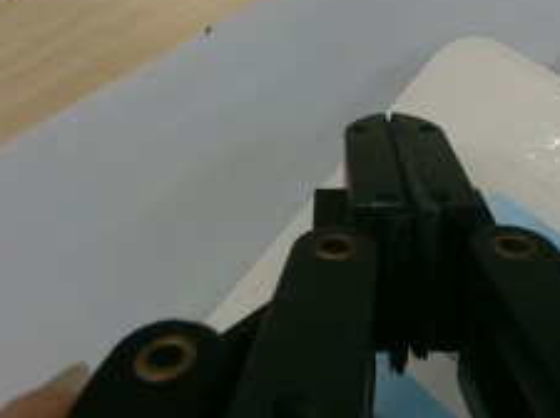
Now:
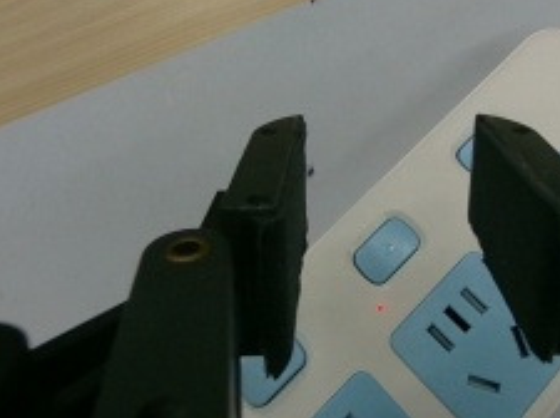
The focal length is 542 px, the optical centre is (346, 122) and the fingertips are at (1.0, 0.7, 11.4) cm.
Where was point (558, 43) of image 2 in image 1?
[475, 55]
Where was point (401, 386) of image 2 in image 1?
out of view
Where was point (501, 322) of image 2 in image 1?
out of view
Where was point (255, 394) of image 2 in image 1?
out of view
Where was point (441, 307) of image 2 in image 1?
out of view
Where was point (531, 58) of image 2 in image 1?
[442, 79]
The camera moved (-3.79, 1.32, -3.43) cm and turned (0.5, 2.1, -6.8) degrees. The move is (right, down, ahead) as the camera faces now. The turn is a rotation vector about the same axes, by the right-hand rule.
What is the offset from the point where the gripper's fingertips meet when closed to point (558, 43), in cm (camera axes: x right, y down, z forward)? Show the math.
Match in image 1: (475, 55)
Lens distortion: small
Without the rotation = (475, 55) rotated by (-0.5, -2.1, 6.8) degrees = (461, 75)
Shift in x = 461 - 558 = -97 px
Pixels from centre = 461 - 346 = 115 px
Depth = (focal length · move right - pixels from centre · move ahead) / shift = (542 · (-3.79) - 115 · (-3.43)) / (-97) = (-2054.18 - (-394.45)) / (-97) = -1659.73 / (-97) = 17.1 cm
Right of the camera = (x - centre x) · depth / focal length = (558 - 346) · 17.1 / 542 = 6.7 cm
Down from the camera = (y - centre y) · depth / focal length = (43 - 122) · 17.1 / 542 = -2.5 cm
Offset = (right, down, depth) - fingertips = (6.7, -2.5, 17.1) - (1.0, 0.7, 11.4) = (5.7, -3.2, 5.7) cm
Between the fingers? no
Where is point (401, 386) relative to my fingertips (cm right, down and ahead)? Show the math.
Match in image 1: out of view, so can't triangulate
Estimated depth ≈ 13.1 cm
Right of the camera = (x - centre x) · depth / focal length = (401 - 346) · 13.1 / 542 = 1.3 cm
Down from the camera = (y - centre y) · depth / focal length = (386 - 122) · 13.1 / 542 = 6.4 cm
Offset = (right, down, depth) - fingertips = (1.3, 6.4, 13.1) - (1.0, 0.7, 11.4) = (0.3, 5.7, 1.7) cm
Between the fingers? no
